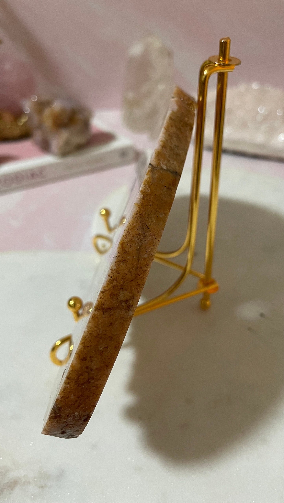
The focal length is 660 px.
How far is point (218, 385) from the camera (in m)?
0.236
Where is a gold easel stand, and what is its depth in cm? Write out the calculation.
Location: (191, 236)
Edges: (62, 364), (238, 60)
Apparent size = √((238 - 62)² + (364 - 60)²) = 351 px
Actual size ≈ 12.7 cm
Depth = focal length × actual size / apparent size = 660 × 12.7 / 351 = 23.9 cm
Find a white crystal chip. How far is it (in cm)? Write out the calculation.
Location: (148, 86)
Edges: (142, 133), (152, 35)
Apparent size = √((152 - 142)² + (133 - 35)²) = 99 px
Actual size ≈ 7.2 cm
Depth = focal length × actual size / apparent size = 660 × 7.2 / 99 = 48.0 cm
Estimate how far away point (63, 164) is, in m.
0.430
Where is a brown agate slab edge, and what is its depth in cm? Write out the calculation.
Location: (123, 278)
Edges: (62, 437), (191, 97)
Apparent size = √((191 - 62)² + (437 - 97)²) = 364 px
Actual size ≈ 10.4 cm
Depth = focal length × actual size / apparent size = 660 × 10.4 / 364 = 18.9 cm
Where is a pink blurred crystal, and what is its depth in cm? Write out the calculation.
Location: (58, 124)
Edges: (24, 107), (89, 139)
Apparent size = √((89 - 24)² + (139 - 107)²) = 72 px
Actual size ≈ 4.7 cm
Depth = focal length × actual size / apparent size = 660 × 4.7 / 72 = 43.1 cm
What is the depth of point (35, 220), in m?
0.373
